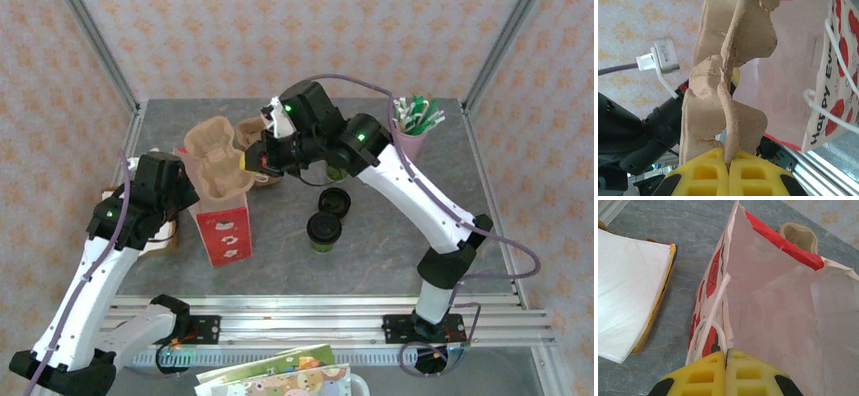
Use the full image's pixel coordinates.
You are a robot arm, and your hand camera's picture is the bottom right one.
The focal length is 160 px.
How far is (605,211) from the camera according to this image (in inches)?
14.38

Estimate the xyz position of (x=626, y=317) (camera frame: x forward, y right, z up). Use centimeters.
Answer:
(26.9, -16.8, -3.2)

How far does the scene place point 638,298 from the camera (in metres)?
0.279

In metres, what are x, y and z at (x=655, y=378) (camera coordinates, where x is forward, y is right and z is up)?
(0.302, -0.135, -0.152)

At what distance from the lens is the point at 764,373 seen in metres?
0.066

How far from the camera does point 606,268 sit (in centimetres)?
28.9

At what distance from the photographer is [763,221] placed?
485 mm

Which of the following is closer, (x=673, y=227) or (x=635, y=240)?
(x=635, y=240)

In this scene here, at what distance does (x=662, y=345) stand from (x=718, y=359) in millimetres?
280

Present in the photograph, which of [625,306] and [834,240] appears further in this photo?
[834,240]

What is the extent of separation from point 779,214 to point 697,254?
316 mm

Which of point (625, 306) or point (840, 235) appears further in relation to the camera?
point (840, 235)

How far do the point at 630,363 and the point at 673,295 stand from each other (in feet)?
0.501

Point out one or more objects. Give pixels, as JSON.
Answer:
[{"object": "red-and-white paper gift bag", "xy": [777, 314]}]

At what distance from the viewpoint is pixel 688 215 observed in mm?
414

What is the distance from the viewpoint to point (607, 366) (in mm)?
286

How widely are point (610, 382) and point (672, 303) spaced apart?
0.176 m

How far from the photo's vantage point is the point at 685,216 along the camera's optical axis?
0.412 metres
